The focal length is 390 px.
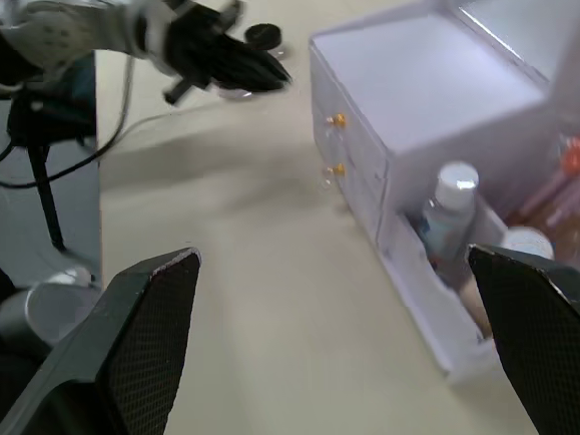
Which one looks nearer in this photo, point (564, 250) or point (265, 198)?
point (564, 250)

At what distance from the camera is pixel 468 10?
342 millimetres

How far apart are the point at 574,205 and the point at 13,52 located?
0.46 meters

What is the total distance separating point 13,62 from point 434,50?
1.169 feet

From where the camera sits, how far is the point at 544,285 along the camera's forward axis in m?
0.07

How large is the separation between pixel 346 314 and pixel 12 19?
0.36 m

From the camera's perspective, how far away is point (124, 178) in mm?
422

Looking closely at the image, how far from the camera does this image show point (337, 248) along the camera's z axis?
347 mm

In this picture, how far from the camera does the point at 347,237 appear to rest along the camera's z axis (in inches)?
13.93

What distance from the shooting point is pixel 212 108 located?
0.48 metres

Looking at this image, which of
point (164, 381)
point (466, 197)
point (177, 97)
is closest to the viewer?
point (164, 381)

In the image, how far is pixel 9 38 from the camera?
33.2 cm

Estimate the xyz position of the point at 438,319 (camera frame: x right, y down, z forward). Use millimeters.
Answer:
(101, 69, 264)

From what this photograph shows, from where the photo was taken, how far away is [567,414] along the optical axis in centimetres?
6.6

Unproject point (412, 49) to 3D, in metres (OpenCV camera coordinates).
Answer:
(0.098, -0.135, 0.314)

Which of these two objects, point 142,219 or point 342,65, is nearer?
point 342,65

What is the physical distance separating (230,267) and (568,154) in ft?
0.89

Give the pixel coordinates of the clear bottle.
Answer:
(445, 213)
